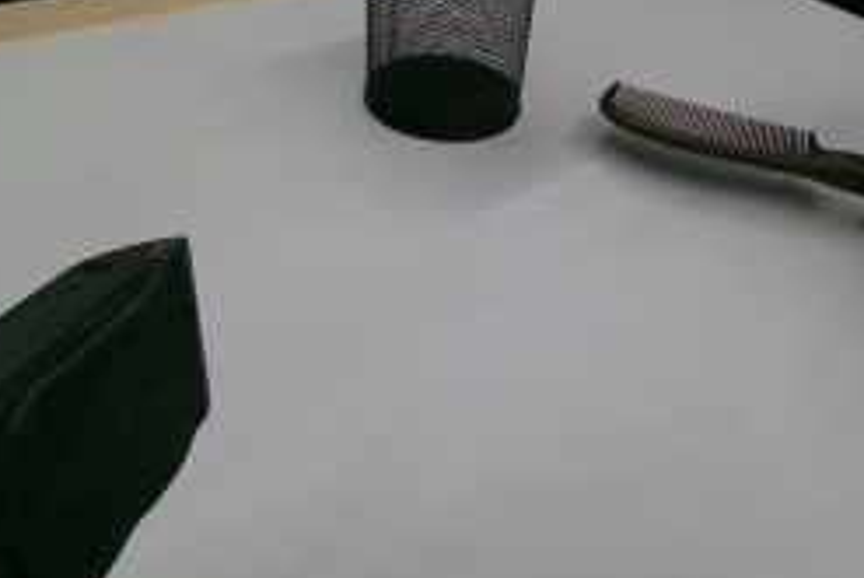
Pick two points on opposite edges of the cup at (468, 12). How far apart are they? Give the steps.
True size ≈ 7.4 cm
Opposite edges: (369, 12), (529, 12)
Apparent size = 529 - 369 = 160 px
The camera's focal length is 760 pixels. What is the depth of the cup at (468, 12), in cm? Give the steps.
Distance from the camera = focal length × true size / apparent size = 760 × 7.4 / 160 = 35.1 cm
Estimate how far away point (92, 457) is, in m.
0.067
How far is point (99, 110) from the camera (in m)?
0.359
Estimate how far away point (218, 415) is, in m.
0.237
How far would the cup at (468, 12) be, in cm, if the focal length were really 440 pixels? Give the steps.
Distance from the camera = focal length × true size / apparent size = 440 × 7.4 / 160 = 20.4 cm
